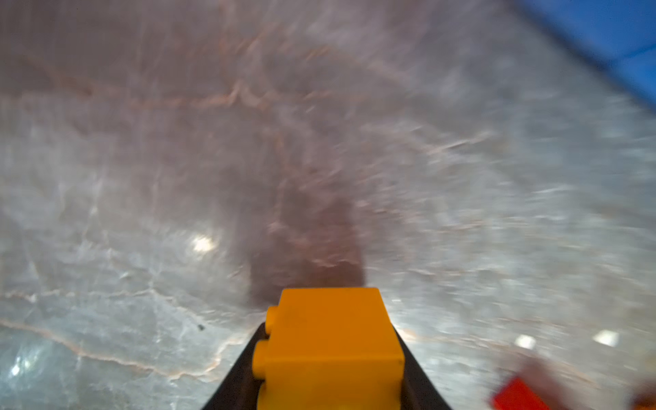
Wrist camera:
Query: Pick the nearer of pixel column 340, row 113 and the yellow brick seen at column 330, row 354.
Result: The yellow brick seen at column 330, row 354 is closer.
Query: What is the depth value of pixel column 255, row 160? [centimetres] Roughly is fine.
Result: The camera is 10 centimetres from pixel column 255, row 160.
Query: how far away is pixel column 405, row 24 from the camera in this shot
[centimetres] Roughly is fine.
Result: Maybe 9 centimetres.
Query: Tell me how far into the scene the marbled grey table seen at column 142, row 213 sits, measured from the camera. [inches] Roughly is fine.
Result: That's 4 inches.
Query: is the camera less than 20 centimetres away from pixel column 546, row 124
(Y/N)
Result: Y
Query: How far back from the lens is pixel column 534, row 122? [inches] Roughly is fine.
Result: The depth is 4 inches.
